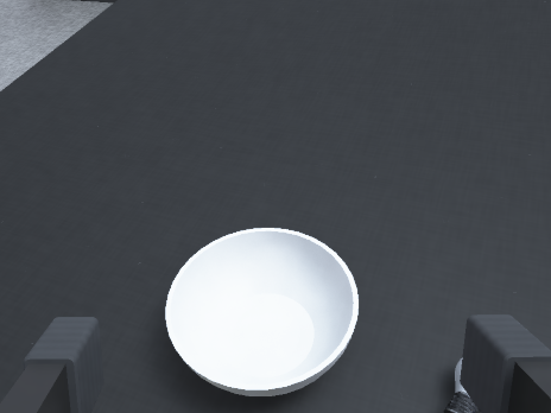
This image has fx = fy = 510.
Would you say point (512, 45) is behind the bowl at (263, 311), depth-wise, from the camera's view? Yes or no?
yes
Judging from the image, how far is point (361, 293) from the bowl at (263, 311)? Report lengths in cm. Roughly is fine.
7
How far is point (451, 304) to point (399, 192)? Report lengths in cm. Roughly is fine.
11
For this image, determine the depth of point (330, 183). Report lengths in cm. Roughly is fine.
46
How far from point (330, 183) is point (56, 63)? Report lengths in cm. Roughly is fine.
44
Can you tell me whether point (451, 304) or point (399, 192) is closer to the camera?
point (451, 304)
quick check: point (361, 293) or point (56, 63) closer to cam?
point (361, 293)
